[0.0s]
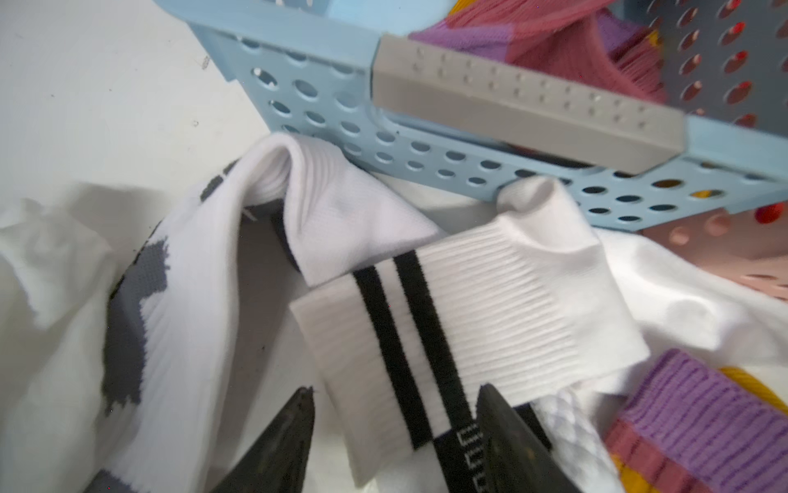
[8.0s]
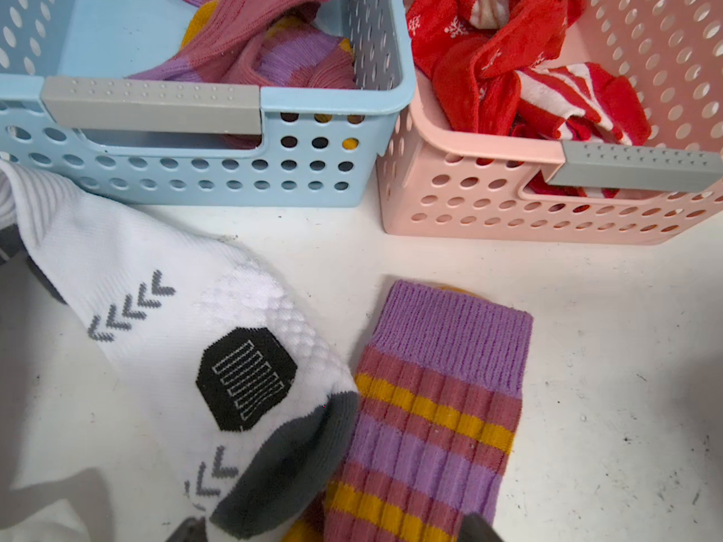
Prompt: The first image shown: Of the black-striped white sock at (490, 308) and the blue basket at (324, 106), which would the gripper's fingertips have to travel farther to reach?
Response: The blue basket

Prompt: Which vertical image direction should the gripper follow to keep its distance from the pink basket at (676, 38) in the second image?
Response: Down

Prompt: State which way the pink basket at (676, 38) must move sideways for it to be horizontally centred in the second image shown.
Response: Left

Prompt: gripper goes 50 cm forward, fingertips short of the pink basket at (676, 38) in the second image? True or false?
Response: False

